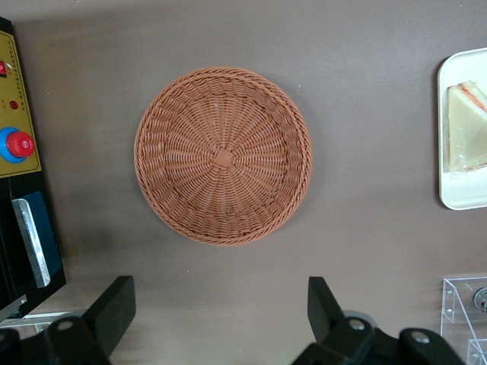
Q: How far apart are the fingertips and the reddish-brown wicker basket @ (222,156), in mm? A rough figure will do.
A: ~371 mm
